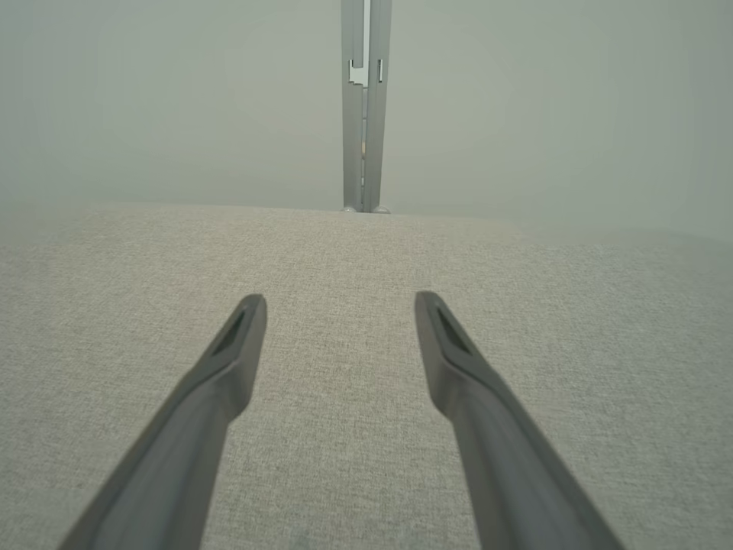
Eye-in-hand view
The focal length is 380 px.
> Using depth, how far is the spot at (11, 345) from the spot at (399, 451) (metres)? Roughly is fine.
0.27
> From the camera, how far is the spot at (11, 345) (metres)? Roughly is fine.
0.24
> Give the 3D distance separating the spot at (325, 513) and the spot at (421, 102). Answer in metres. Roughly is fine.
0.65
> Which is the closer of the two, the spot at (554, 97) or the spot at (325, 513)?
spot at (325, 513)
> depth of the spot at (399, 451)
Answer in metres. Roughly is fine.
0.19
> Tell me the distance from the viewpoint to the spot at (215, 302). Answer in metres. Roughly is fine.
0.28
